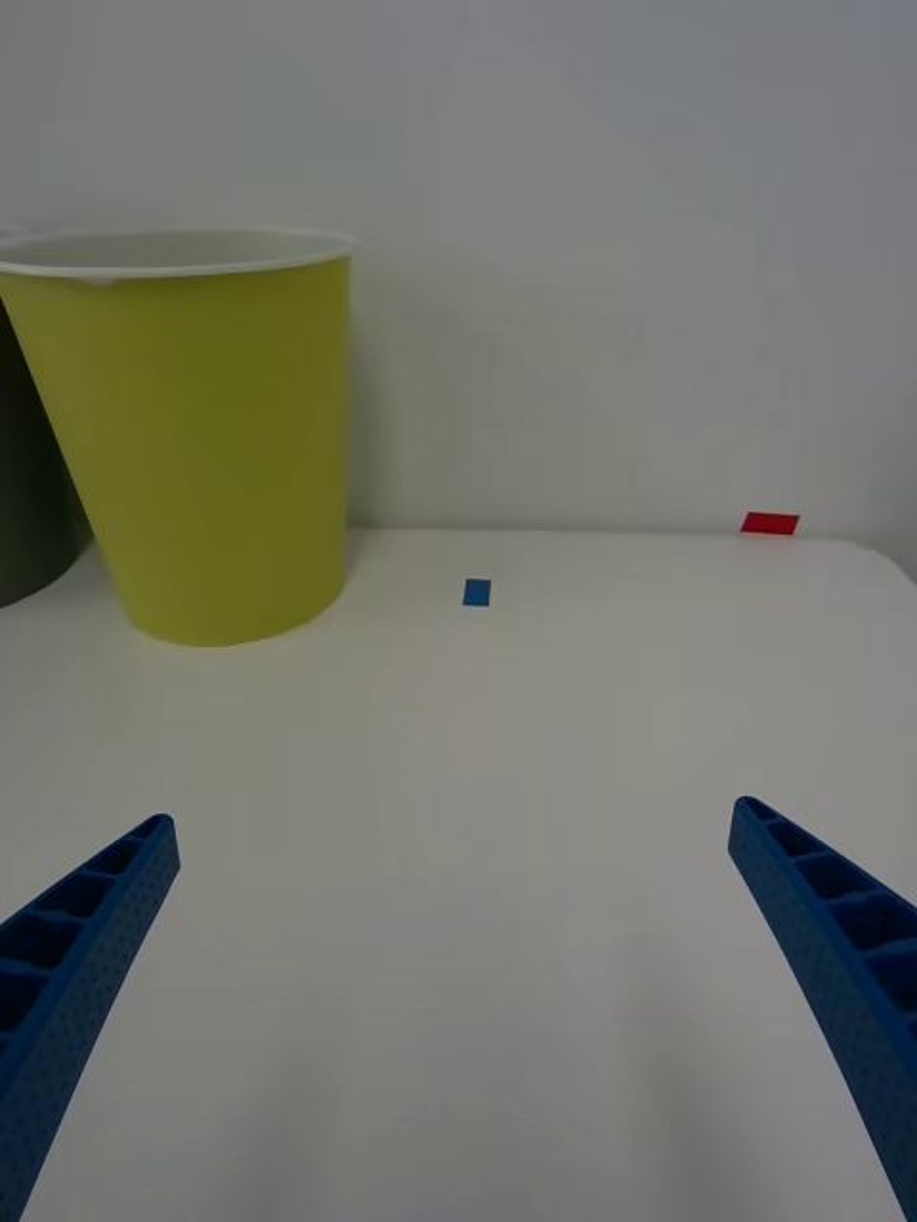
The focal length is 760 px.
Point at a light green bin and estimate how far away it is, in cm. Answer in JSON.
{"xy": [209, 449], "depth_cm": 41.6}
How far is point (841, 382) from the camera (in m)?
0.561
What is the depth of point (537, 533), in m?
0.641
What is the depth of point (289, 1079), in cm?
26.6
